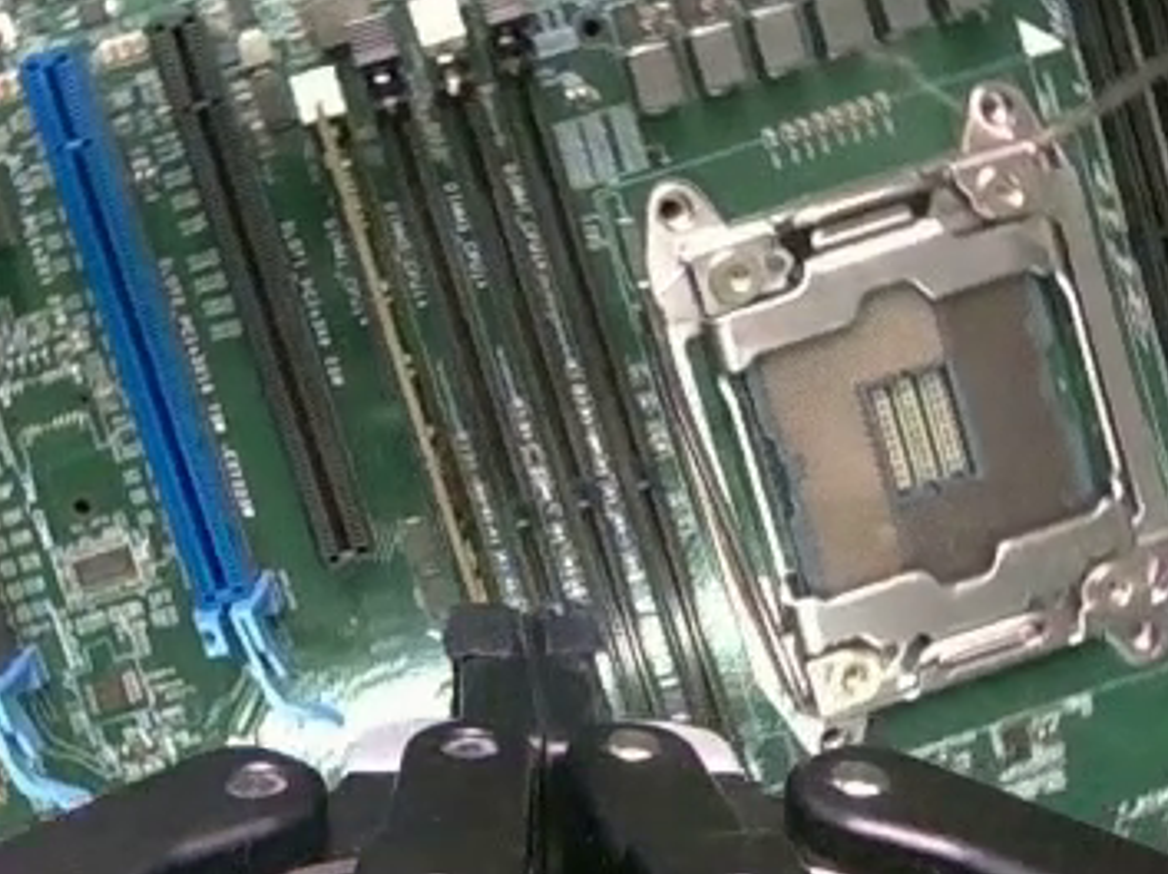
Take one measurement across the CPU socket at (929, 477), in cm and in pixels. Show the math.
Physical size ≈ 8.4 cm
Edge pixels: (847, 192), (985, 672)
Size in the image = √((985 - 847)² + (672 - 192)²) = 499 px
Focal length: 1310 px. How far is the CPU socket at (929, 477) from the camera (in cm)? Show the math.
Distance from the camera = focal length · physical size / size in the image = 1310 · 8.4 / 499 = 22.1 cm
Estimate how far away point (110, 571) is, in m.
0.214
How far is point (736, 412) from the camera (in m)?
0.212
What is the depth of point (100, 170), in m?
0.201
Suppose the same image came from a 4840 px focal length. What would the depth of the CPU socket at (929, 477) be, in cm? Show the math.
Distance from the camera = focal length · physical size / size in the image = 4840 · 8.4 / 499 = 81.5 cm
